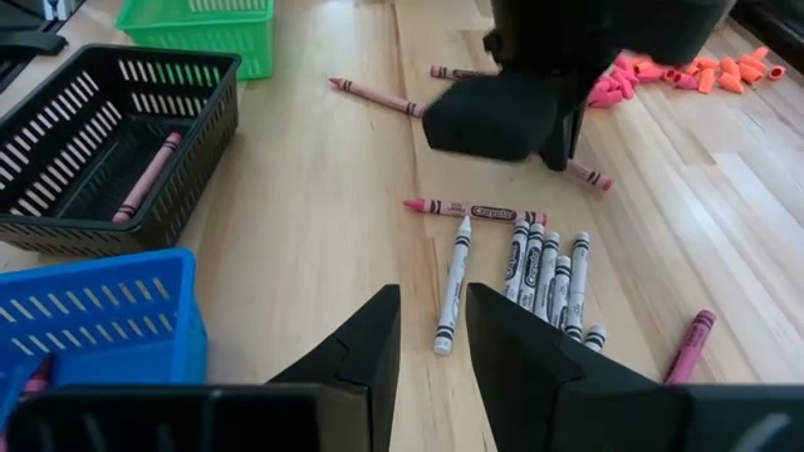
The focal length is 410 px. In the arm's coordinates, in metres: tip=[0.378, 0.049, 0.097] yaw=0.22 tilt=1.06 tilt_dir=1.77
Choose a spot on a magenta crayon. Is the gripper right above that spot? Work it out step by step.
Magenta crayon: pixel (687, 355)
Going straight down, the gripper lands at: (414, 415)
Gap right in the image: about 0.140 m
Gap up in the image: about 0.027 m
Image right, in the arm's axes = (cos(yaw), sin(yaw)) = (cos(0.22), sin(0.22)) = (0.976, 0.218)
Image up, in the arm's axes = (-sin(yaw), cos(yaw)) = (-0.218, 0.976)
Move = gap right * image right + gap up * image up = 0.140 * (0.976, 0.218) + 0.027 * (-0.218, 0.976) = (0.131, 0.057) m
New position = tip + move = (0.378, 0.049) + (0.131, 0.057) = (0.509, 0.106) m
Length of the move = sqrt(0.131^2 + 0.057^2) = 0.143 m
Lined up (within 0.02 m)? 0.143 >= 0.02, so no
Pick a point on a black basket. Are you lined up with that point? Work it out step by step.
Black basket: pixel (127, 94)
Going straight down, the gripper lands at: (414, 415)
Gap right in the image: about -0.209 m
Gap up in the image: about 0.213 m
Image right, in the arm's axes = (cos(yaw), sin(yaw)) = (cos(0.22), sin(0.22)) = (0.976, 0.218)
Image up, in the arm's axes = (-sin(yaw), cos(yaw)) = (-0.218, 0.976)
Move = gap right * image right + gap up * image up = -0.209 * (0.976, 0.218) + 0.213 * (-0.218, 0.976) = (-0.250, 0.162) m
New position = tip + move = (0.378, 0.049) + (-0.250, 0.162) = (0.128, 0.211) m
Length of the move = sqrt((-0.250)^2 + 0.162^2) = 0.298 m
Lined up (within 0.02 m)? 0.298 >= 0.02, so no
